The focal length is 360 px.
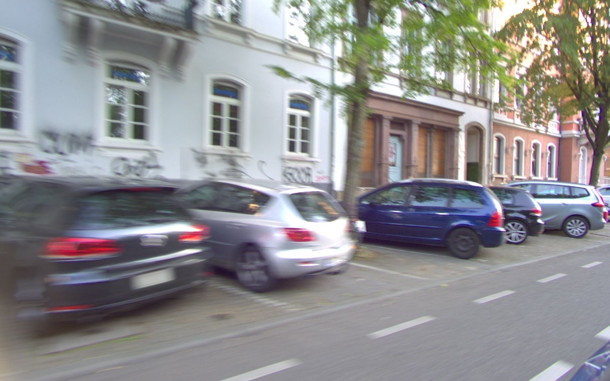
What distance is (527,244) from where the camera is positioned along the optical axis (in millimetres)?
9178

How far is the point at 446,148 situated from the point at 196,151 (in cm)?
1226

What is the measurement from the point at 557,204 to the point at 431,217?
6.16 m

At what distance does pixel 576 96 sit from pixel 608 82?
139 cm

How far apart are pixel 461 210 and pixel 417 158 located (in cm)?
834

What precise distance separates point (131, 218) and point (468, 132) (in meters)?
17.6

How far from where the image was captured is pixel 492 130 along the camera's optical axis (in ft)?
62.4

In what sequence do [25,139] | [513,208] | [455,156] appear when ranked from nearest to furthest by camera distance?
[25,139], [513,208], [455,156]

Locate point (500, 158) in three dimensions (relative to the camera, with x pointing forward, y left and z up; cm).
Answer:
(2020, -1104, 172)

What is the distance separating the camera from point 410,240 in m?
7.91

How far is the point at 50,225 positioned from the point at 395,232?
6.36 m

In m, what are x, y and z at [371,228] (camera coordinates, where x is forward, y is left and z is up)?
(8.22, -1.52, -0.84)

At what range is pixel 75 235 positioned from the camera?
3.24 m

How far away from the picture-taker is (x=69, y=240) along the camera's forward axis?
3207 millimetres

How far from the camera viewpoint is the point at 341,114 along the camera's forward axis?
827 centimetres

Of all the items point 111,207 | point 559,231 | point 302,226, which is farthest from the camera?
point 559,231

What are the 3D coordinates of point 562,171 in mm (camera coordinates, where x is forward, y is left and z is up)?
(24331, -17530, 1262)

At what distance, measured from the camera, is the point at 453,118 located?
1702cm

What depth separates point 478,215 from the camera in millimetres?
7313

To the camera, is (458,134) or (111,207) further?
(458,134)

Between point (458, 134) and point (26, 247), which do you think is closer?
point (26, 247)

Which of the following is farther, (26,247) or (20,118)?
(20,118)

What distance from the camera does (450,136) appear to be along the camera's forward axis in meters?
17.3
